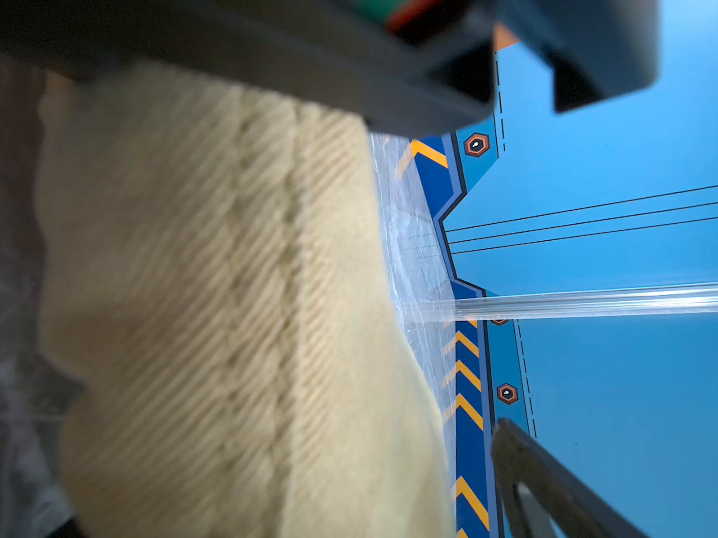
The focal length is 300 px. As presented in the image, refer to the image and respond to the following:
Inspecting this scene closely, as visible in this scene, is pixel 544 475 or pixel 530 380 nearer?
pixel 544 475

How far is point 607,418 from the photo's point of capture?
2.079ft

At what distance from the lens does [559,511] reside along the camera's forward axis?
69 mm

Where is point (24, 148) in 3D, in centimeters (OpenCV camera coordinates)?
(-10.2, -3.4, 8.7)

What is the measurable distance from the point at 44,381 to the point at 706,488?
0.86 m

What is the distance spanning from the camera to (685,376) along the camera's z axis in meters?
0.63

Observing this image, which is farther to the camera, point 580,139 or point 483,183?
point 483,183

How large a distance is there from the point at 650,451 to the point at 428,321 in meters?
0.48

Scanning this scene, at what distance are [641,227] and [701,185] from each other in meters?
0.10

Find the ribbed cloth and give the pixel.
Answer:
(223, 297)

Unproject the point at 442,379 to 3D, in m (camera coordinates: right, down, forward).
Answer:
(0.157, 0.194, 0.584)

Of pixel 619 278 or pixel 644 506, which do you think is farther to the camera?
pixel 619 278

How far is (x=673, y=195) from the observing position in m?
0.57

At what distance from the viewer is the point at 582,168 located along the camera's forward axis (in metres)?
0.56

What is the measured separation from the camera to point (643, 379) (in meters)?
0.66

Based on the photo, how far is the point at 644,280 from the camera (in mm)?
720

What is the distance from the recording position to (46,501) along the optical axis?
85mm

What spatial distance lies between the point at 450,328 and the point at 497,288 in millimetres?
213
